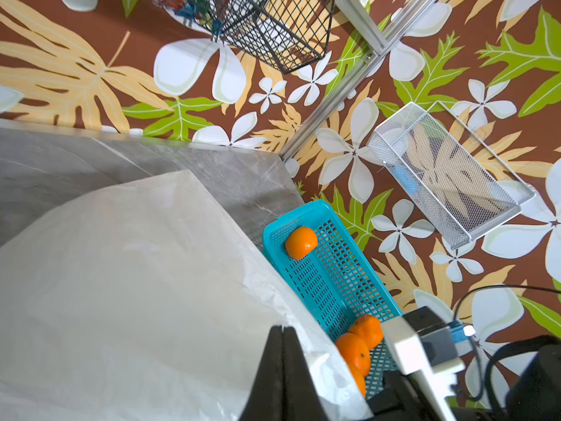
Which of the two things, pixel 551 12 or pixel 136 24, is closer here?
pixel 136 24

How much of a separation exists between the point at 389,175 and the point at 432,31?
0.316 metres

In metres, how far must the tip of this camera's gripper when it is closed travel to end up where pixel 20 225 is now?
0.367

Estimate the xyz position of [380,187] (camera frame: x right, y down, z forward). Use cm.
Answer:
(26.9, -5.7, 63.0)

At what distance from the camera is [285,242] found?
0.538 metres

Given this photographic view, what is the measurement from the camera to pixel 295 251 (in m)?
0.519

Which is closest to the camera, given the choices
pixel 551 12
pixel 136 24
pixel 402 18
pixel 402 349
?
pixel 402 349

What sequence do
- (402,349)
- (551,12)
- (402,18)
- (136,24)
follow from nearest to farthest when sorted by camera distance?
(402,349) → (136,24) → (551,12) → (402,18)

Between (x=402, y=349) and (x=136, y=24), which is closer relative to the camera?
(x=402, y=349)

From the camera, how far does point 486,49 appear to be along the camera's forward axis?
0.476 meters

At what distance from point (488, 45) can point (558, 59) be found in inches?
4.40

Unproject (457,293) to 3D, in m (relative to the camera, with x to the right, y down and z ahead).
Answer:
(0.402, 0.177, 0.537)

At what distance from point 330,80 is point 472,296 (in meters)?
0.590

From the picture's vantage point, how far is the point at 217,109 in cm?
53.0

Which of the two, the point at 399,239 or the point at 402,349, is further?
the point at 399,239

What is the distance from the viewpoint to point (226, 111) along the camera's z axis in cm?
54.8

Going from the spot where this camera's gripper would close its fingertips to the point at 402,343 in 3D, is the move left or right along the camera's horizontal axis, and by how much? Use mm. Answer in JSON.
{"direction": "right", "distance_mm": 92}

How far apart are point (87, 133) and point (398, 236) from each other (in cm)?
69.5

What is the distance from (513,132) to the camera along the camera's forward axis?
1.495 feet

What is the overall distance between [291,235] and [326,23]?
41.5cm

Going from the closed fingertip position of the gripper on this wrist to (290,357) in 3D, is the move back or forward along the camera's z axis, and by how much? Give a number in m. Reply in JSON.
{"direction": "back", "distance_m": 0.020}

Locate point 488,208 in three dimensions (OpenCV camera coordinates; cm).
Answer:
(43.2, -0.4, 48.7)

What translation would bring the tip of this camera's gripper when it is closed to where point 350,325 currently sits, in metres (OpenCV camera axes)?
(0.165, 0.205, 0.463)

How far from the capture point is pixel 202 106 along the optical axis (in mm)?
501

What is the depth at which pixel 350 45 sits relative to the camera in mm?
559

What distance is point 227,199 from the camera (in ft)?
1.715

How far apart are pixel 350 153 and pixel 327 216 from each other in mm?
215
